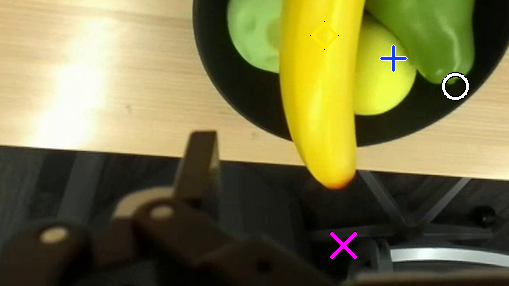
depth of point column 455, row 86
31.2 centimeters
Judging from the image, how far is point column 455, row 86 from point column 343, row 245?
136.8 centimeters
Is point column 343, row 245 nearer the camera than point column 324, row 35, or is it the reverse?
point column 324, row 35
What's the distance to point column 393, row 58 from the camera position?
29.2 centimeters
